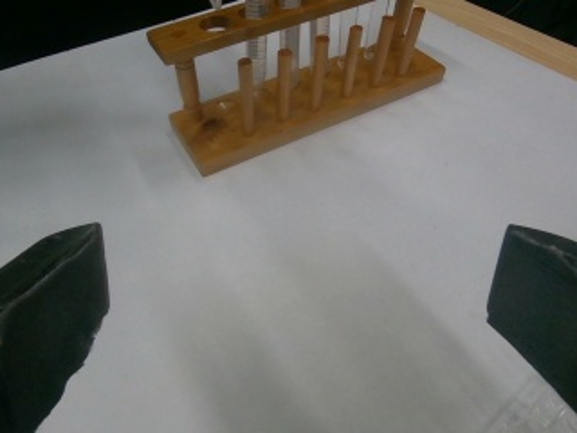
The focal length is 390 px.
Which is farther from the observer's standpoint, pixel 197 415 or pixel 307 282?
pixel 307 282

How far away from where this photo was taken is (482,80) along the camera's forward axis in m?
0.372

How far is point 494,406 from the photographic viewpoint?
7.80 inches

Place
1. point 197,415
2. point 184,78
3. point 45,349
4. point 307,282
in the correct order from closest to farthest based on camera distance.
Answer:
point 45,349, point 197,415, point 307,282, point 184,78

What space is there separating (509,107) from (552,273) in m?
0.322

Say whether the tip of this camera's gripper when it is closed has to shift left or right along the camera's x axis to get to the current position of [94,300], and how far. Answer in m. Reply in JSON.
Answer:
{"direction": "left", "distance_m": 0.039}

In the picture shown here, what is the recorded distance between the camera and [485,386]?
0.668 ft

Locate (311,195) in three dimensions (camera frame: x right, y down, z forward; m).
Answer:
(0.015, -0.015, 0.280)

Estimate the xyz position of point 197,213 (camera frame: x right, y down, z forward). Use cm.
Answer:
(-6.4, -0.2, 26.8)

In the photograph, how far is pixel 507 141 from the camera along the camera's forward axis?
0.320 m

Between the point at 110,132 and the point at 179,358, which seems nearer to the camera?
the point at 179,358

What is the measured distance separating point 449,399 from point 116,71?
1.276 feet

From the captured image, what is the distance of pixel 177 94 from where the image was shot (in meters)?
0.354

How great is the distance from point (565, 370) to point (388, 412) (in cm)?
13.7

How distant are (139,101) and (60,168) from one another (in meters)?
0.097

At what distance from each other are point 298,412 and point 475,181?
0.668 feet

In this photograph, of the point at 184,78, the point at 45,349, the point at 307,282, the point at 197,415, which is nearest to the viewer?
the point at 45,349

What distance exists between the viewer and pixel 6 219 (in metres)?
0.261

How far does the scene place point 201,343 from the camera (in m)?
0.212

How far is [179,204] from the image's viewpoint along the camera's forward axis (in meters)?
0.273

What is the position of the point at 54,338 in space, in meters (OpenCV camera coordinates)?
(-0.040, 0.021, 0.064)

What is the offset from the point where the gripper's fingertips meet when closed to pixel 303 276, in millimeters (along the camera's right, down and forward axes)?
(9, 28, 127)

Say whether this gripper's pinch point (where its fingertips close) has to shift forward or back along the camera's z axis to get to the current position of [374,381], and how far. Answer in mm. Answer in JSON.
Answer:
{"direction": "forward", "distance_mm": 91}

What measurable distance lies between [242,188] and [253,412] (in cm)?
14.9

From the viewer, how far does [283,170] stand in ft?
0.971

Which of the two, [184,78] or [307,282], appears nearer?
[307,282]

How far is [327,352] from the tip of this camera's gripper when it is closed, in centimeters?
12.0
